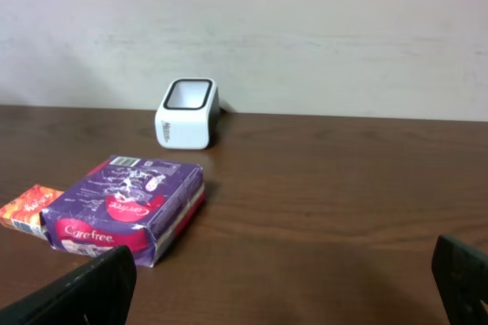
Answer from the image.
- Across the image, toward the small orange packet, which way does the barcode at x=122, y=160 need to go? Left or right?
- Left.
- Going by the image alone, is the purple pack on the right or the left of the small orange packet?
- Right.
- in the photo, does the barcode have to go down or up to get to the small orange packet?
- Down.
